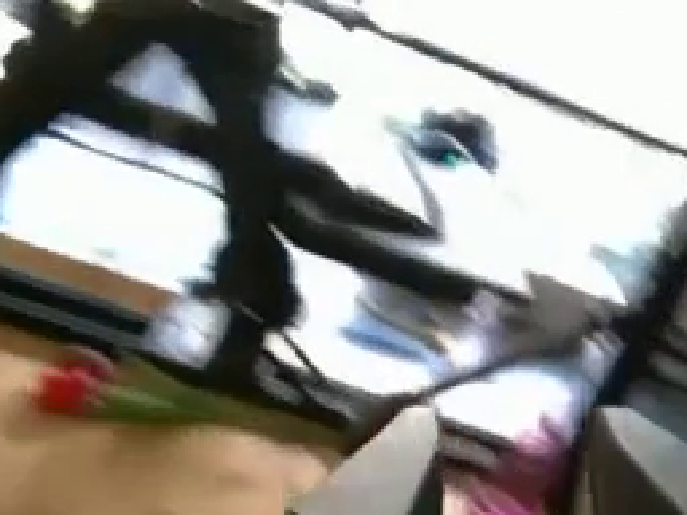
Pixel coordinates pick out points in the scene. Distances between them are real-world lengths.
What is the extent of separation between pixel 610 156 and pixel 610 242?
1.270 feet

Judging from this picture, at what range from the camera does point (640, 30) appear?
11.396ft

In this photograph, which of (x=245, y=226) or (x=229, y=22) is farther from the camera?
(x=245, y=226)

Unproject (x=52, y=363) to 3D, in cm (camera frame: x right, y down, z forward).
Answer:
(-26.3, 9.8, 81.4)

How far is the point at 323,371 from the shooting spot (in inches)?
35.95

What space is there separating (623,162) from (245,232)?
10.340 ft

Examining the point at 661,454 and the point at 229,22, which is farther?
the point at 229,22

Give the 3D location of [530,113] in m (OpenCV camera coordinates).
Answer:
(0.782, -0.595, 3.587)

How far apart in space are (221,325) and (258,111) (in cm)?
31.4

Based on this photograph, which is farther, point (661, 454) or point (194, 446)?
point (194, 446)

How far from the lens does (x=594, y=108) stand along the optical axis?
3.589 metres

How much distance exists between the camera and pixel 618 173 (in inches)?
143.65

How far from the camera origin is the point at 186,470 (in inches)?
29.11

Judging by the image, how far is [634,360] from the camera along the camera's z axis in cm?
80.2

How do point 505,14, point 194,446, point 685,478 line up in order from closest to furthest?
point 685,478, point 194,446, point 505,14

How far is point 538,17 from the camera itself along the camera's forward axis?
348.0cm

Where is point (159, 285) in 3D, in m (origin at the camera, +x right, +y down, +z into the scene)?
(-0.202, 0.033, 0.987)

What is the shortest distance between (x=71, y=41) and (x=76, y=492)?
33.9 cm

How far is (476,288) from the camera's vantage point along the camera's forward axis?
1.211m

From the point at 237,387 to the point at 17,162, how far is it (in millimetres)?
398

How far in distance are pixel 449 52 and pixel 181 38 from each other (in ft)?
10.199

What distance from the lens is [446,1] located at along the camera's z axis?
11.458ft

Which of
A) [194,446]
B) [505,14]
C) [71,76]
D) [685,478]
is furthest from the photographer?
[505,14]
